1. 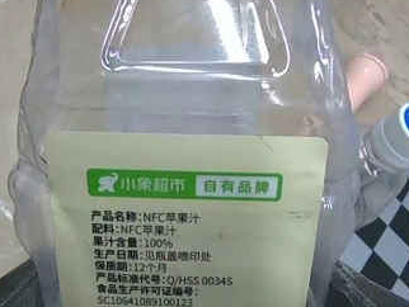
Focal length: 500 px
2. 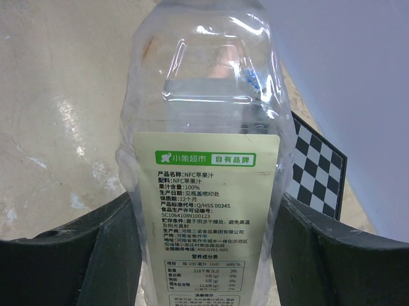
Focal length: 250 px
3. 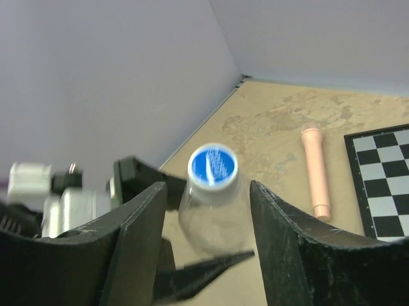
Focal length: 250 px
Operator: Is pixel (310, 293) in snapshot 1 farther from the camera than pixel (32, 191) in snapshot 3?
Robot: No.
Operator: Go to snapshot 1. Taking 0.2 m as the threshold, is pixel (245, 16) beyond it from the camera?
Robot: No.
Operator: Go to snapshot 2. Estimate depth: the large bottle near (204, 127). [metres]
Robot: 0.09 m.
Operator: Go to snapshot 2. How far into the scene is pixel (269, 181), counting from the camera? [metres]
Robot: 0.09 m.
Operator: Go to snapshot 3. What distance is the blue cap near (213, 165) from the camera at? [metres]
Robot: 0.14 m.
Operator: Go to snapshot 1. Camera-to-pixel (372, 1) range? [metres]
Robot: 0.67 m.
